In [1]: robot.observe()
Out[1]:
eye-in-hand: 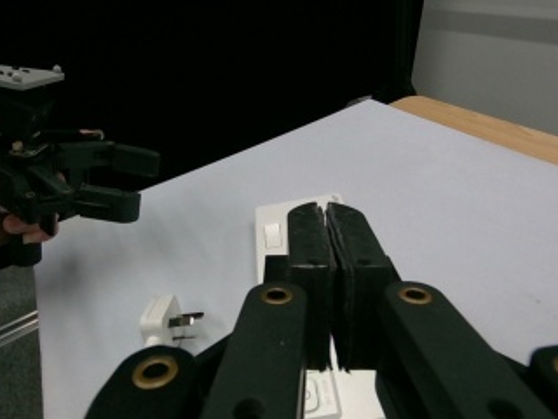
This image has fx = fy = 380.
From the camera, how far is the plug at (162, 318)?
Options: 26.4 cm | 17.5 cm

26.4 cm

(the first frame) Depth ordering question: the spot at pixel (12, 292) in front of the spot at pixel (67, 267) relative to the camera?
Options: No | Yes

No

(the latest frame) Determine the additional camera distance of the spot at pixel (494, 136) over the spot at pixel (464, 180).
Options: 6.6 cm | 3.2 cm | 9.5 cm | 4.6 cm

9.5 cm

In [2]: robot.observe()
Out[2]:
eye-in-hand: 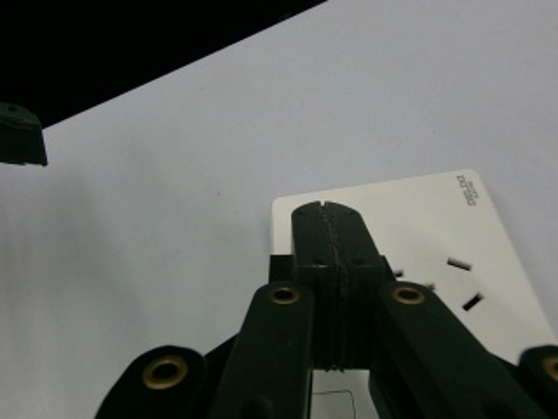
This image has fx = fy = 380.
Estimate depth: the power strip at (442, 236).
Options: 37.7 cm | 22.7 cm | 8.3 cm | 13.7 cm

13.7 cm

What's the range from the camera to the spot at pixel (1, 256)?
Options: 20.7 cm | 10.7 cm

20.7 cm

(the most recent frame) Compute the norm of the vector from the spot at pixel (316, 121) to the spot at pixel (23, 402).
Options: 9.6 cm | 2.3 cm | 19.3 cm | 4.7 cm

19.3 cm

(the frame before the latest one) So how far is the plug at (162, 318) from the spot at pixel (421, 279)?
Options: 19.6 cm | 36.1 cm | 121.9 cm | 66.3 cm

19.6 cm

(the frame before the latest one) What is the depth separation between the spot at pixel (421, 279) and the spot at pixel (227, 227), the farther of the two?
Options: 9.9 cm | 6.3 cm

9.9 cm

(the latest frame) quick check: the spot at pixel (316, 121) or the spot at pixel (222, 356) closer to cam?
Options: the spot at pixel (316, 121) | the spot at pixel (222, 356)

the spot at pixel (222, 356)

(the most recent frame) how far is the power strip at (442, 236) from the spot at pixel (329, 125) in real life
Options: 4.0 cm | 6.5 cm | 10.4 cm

10.4 cm

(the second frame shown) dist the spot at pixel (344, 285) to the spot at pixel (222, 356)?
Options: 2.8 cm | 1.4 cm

2.8 cm

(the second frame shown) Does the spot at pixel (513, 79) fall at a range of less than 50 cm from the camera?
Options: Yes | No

Yes

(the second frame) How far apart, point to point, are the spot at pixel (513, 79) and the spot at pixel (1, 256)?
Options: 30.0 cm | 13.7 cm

30.0 cm

